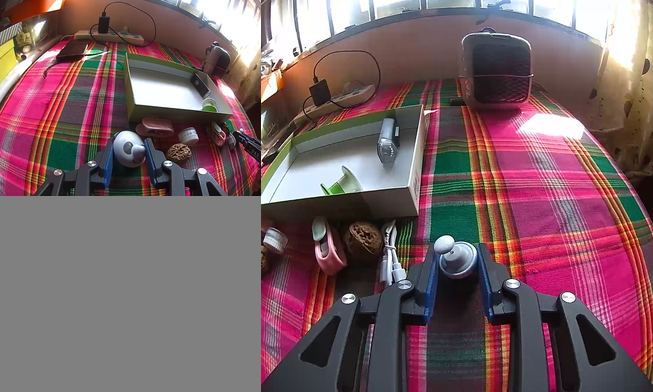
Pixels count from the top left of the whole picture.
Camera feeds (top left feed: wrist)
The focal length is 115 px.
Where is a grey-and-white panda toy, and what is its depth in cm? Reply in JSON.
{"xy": [129, 150], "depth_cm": 10.3}
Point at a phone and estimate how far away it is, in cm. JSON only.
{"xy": [72, 50], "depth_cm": 24.1}
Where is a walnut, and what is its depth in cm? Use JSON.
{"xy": [178, 153], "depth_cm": 11.7}
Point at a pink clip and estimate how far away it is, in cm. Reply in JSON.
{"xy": [156, 128], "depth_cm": 13.2}
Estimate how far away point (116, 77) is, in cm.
21.4
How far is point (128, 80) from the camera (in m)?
0.174
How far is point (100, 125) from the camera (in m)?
0.147
